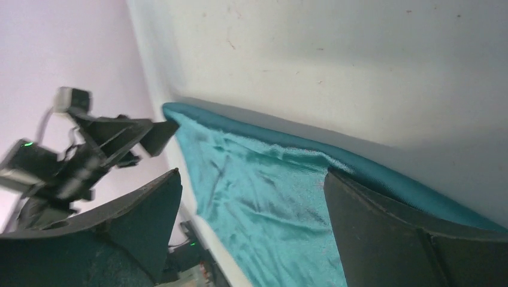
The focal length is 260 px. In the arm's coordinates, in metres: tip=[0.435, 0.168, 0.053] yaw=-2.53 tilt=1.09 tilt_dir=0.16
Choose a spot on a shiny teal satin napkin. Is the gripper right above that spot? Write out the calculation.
Shiny teal satin napkin: at (256, 167)
Going straight down, the gripper lands at: (297, 158)
Gap right in the image ≈ -0.057 m
Gap up in the image ≈ -0.041 m
Image right, in the arm's axes = (cos(yaw), sin(yaw)) = (cos(-2.53), sin(-2.53)) = (-0.819, -0.574)
Image up, in the arm's axes = (-sin(yaw), cos(yaw)) = (0.574, -0.819)
Move = gap right × image right + gap up × image up = -0.057 × (-0.819, -0.574) + (-0.041) × (0.574, -0.819) = (0.023, 0.066) m
Target = tip + move = (0.435, 0.168) + (0.023, 0.066) = (0.458, 0.234) m
Distance to move = √(0.023² + 0.066²) = 0.070 m
Lined up (within 0.02 m)? 0.070 ≥ 0.02, so no
